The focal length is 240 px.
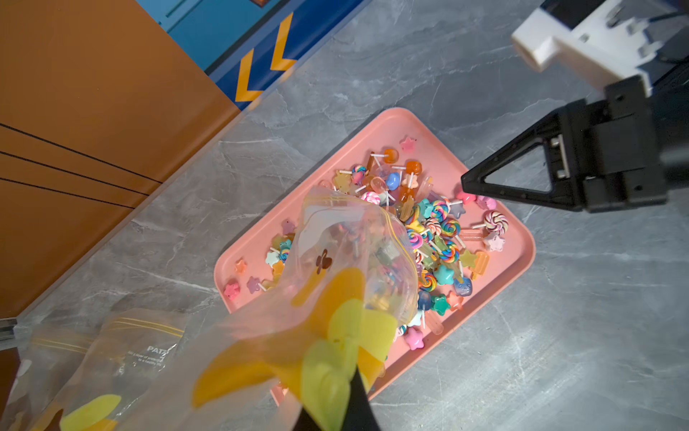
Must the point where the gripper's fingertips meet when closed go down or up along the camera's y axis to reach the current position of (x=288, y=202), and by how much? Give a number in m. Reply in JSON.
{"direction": "up", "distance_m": 0.064}

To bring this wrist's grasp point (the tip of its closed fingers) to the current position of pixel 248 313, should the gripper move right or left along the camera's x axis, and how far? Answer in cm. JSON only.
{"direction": "left", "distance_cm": 5.2}

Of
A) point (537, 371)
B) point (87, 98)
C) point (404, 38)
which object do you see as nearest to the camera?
point (537, 371)

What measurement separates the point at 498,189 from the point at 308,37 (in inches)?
15.94

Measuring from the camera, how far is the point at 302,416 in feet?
0.200

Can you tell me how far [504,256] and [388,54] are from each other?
1.080ft

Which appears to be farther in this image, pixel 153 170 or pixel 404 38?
pixel 153 170

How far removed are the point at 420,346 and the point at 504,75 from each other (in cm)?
36.7

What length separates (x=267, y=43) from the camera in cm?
39.7

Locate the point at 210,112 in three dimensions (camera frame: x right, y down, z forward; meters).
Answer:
(-0.222, -0.162, 0.423)

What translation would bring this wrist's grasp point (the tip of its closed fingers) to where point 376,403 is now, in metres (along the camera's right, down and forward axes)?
(0.049, 0.175, 0.207)

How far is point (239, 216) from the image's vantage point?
0.394 m

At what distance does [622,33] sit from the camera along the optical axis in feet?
0.486

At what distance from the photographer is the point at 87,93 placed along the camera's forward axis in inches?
11.77

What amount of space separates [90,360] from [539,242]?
58.7cm

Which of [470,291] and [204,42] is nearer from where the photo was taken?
[470,291]

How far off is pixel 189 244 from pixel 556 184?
469 millimetres

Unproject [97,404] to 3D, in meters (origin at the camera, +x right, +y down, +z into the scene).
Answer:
(-0.278, 0.210, 0.279)

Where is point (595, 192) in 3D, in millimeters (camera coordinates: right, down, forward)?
(158, -11, 147)

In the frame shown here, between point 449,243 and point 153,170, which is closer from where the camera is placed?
point 449,243

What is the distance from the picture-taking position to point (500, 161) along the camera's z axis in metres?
0.196

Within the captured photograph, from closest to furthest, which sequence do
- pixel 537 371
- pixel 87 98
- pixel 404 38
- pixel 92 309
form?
pixel 537 371
pixel 87 98
pixel 404 38
pixel 92 309

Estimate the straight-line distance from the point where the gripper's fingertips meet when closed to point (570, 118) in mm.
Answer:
197

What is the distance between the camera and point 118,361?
307 millimetres

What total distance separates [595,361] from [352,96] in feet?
1.436

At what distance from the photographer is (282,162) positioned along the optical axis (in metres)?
0.395

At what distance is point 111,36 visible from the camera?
27.5cm
